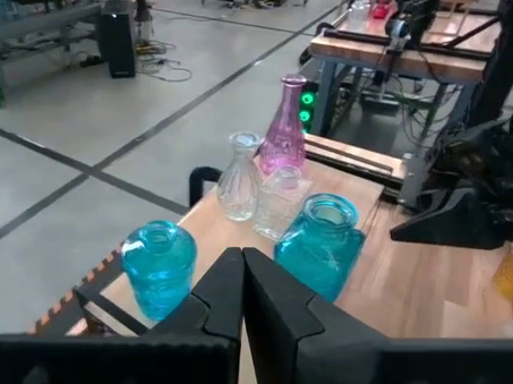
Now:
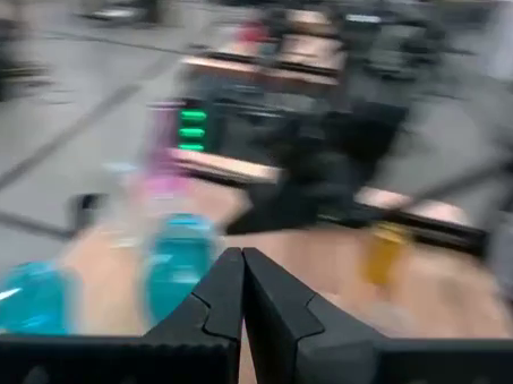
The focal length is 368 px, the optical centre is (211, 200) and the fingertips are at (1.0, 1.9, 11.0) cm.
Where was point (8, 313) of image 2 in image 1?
[134, 264]
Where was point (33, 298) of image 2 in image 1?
[160, 254]
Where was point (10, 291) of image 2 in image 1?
[137, 244]
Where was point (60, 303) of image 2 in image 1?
[187, 261]
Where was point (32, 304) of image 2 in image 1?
[159, 259]
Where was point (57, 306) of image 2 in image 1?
[182, 264]
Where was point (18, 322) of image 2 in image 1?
[142, 274]
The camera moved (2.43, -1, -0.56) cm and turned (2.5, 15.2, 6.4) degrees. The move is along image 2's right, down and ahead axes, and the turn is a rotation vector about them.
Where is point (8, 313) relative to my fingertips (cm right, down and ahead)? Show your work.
In image 1: (134, 264)
Lens distortion: small, but the parallax is too slight for a reliable depth
Depth ≈ 29.1 cm
Right of the camera ≈ -16.3 cm
Down from the camera ≈ 9.0 cm
From the fingertips = (right, down, depth) − fingertips = (-16.3, 9.0, 29.1) − (1.0, 1.9, 11.0) = (-17.3, 7.1, 18.1) cm
Between the fingers? no
